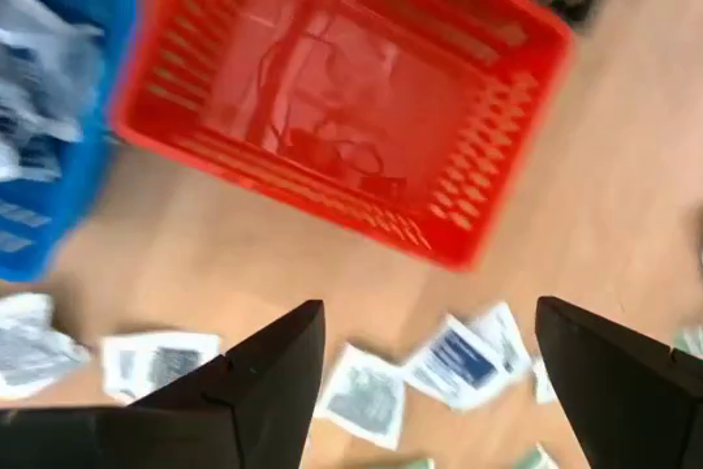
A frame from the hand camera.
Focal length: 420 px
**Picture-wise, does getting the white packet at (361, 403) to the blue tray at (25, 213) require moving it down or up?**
Up.

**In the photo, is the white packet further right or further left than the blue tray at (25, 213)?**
Right.

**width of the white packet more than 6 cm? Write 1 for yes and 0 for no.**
0

